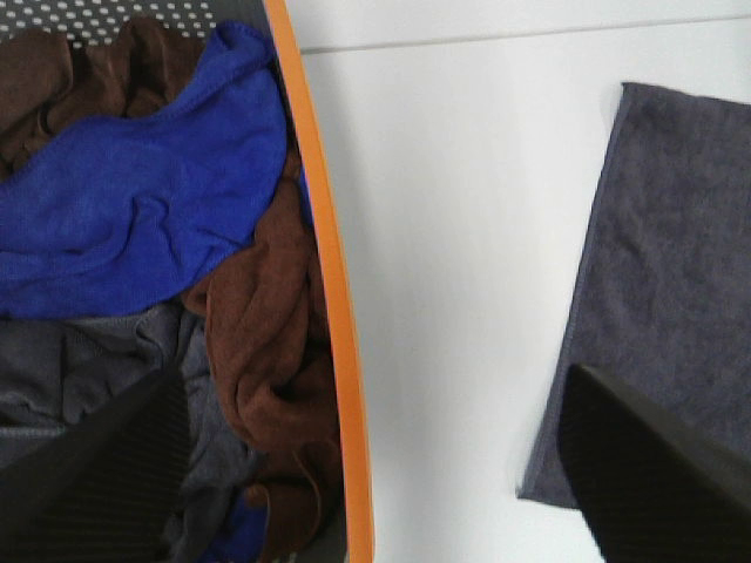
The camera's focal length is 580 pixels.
how much distance between gripper fingers and the blue cloth at (x=129, y=208)
0.304 m
would 0.33 m of forward travel leave the gripper short of the brown cloth at (x=262, y=304)
no
Looking at the gripper, is the brown cloth at (x=262, y=304) off to its left or its right?
left
